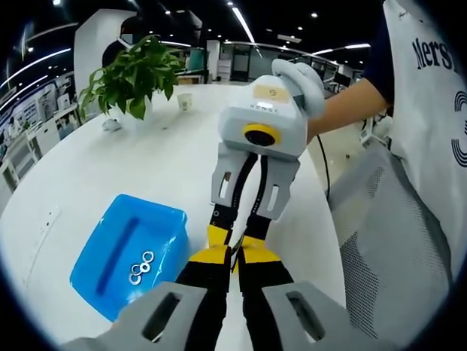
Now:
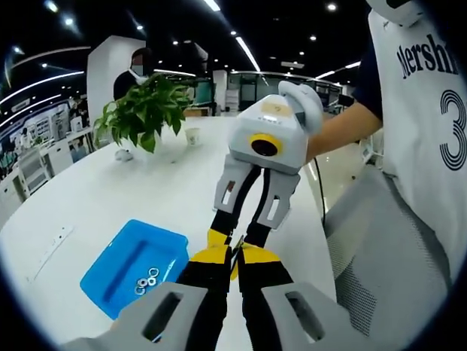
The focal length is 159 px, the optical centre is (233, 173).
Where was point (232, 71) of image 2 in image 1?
[226, 41]
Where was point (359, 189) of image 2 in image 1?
[364, 165]
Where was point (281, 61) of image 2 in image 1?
[278, 34]
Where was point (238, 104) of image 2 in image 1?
[230, 74]
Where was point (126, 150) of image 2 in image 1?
[114, 119]
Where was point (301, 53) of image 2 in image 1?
[300, 28]
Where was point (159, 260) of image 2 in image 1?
[153, 241]
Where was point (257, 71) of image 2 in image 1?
[251, 43]
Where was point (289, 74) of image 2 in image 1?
[284, 47]
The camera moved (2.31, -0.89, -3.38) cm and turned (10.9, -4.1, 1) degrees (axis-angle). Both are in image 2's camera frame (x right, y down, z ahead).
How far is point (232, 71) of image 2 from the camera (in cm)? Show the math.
Same point in image 1: (226, 41)
Lens distortion: too large to triangulate
Depth by eye: about 532.2 cm
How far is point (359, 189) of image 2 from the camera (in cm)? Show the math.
Same point in image 1: (364, 165)
Lens distortion: too large to triangulate
Depth by eye: about 24.1 cm
